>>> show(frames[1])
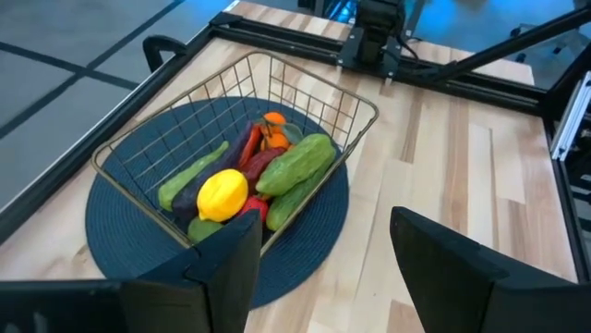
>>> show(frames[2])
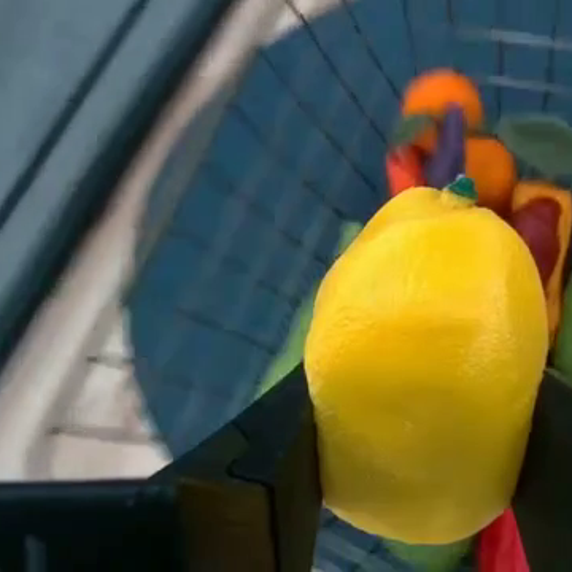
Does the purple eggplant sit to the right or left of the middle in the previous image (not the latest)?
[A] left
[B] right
A
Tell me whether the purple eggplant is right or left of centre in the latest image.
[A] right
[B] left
A
